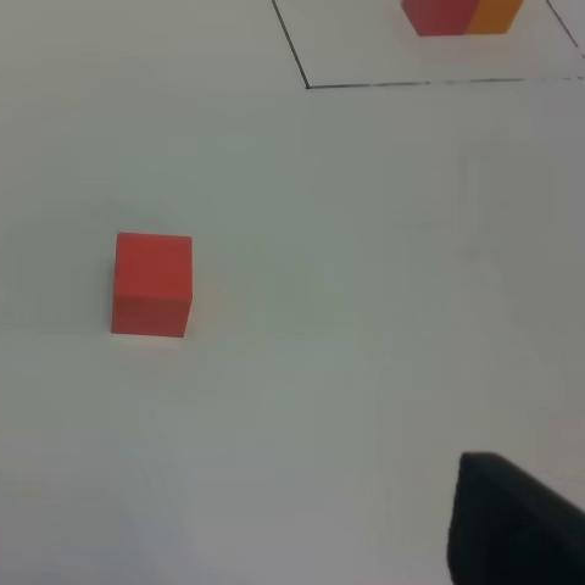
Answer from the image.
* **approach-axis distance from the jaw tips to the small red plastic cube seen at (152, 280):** 0.244 meters.
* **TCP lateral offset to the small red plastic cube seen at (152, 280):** Left 0.028 meters.
